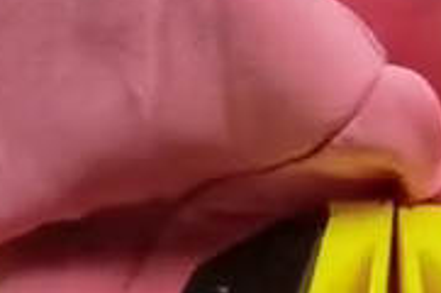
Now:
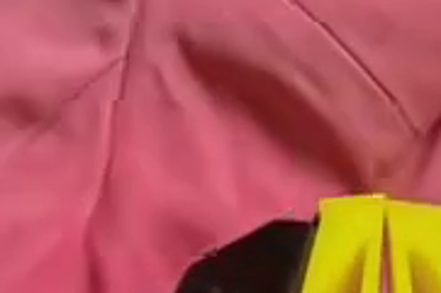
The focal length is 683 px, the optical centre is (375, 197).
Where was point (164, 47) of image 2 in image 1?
out of view
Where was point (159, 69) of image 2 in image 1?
out of view
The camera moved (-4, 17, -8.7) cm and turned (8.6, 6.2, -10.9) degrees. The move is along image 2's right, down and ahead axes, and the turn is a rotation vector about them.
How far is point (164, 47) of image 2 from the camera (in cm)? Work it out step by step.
Same point in image 1: out of view, so can't triangulate
Depth ≈ 25.8 cm
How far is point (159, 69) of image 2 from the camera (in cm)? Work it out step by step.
Same point in image 1: out of view, so can't triangulate
Depth ≈ 25.7 cm
